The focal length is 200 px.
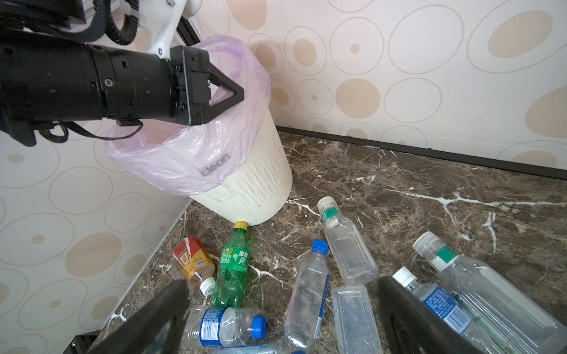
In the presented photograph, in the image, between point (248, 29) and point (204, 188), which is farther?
point (248, 29)

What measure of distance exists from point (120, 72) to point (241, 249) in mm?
349

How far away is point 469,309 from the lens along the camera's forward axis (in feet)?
0.864

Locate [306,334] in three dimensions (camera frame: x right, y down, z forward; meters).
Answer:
(0.036, 0.229, 0.303)

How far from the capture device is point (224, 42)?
36.9 cm

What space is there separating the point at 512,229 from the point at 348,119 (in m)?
0.367

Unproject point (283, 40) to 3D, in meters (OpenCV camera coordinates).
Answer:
(0.002, -0.282, 0.446)

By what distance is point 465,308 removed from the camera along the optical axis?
10.47 inches

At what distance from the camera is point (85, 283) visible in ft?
1.596

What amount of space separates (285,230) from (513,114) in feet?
1.538

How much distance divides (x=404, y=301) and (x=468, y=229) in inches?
15.50

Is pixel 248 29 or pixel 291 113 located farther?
pixel 291 113

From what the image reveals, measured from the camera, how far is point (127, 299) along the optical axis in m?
0.503

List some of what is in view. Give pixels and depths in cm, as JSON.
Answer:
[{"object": "red label", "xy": [194, 260], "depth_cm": 43.2}]

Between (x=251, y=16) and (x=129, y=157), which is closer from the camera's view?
(x=129, y=157)

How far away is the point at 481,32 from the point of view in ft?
0.944

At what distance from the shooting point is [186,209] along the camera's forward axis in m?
0.601

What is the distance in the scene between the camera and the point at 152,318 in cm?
7.0
